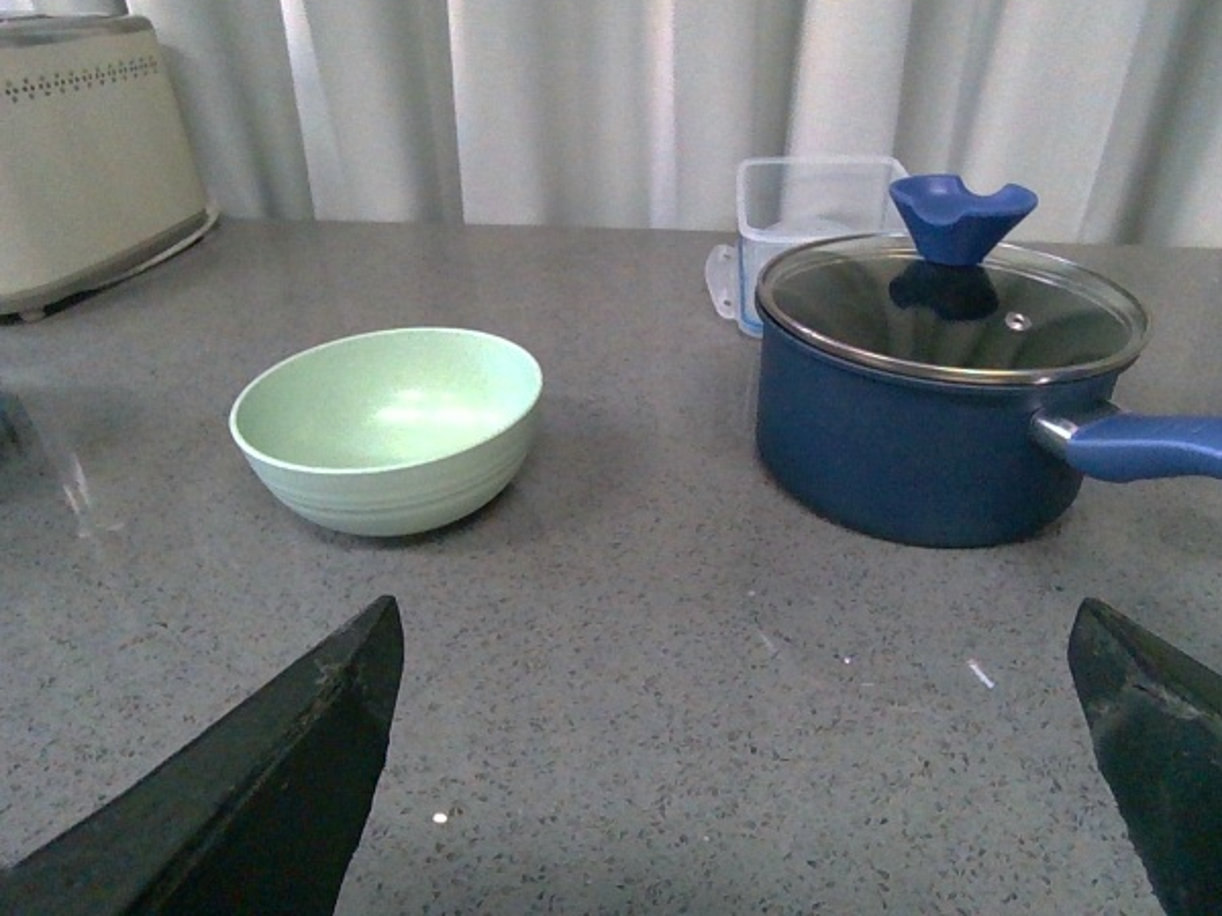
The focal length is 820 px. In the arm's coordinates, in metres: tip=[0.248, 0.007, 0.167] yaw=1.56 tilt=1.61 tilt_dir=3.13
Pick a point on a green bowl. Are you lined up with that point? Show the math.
Green bowl: at (384, 429)
Where the gripper would land if it went straight down: below the image
Offset right in the image ≈ -0.151 m
Offset up in the image ≈ 0.292 m
Image right, in the arm's axes = (cos(yaw), sin(yaw)) = (cos(1.56), sin(1.56)) = (0.011, 1.000)
Image up, in the arm's axes = (-sin(yaw), cos(yaw)) = (-1.000, 0.011)
Move = offset right · image right + offset up · image up = -0.151 · (0.011, 1.000) + 0.292 · (-1.000, 0.011) = (-0.294, -0.148) m
New position = tip + move = (0.248, 0.007) + (-0.294, -0.148) = (-0.046, -0.141) m
Distance to move = √((-0.294)² + (-0.148)²) = 0.329 m
Lined up (within 0.02 m)? 0.329 ≥ 0.02, so no
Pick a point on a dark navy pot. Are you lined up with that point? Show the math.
Dark navy pot: at (949, 392)
Where the gripper would land if it went straight down: below the image
Offset right in the image ≈ 0.104 m
Offset up in the image ≈ 0.207 m
Image right, in the arm's axes = (cos(yaw), sin(yaw)) = (cos(1.56), sin(1.56)) = (0.011, 1.000)
Image up, in the arm's axes = (-sin(yaw), cos(yaw)) = (-1.000, 0.011)
Move = offset right · image right + offset up · image up = 0.104 · (0.011, 1.000) + 0.207 · (-1.000, 0.011) = (-0.206, 0.106) m
New position = tip + move = (0.248, 0.007) + (-0.206, 0.106) = (0.042, 0.113) m
Distance to move = √((-0.206)² + 0.106²) = 0.232 m
Lined up (within 0.02 m)? 0.232 ≥ 0.02, so no
